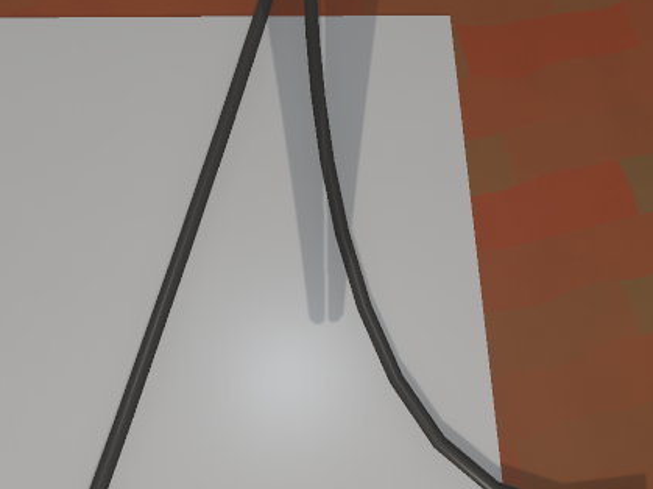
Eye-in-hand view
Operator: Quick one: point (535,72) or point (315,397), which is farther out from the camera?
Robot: Point (535,72).
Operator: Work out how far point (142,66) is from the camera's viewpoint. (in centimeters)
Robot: About 18.1 cm.
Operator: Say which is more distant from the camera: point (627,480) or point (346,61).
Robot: Point (346,61).
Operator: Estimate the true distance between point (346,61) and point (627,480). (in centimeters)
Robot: About 15.6 cm.
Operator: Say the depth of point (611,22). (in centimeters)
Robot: About 19.0 cm.
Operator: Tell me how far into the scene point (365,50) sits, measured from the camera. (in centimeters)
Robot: About 18.4 cm.
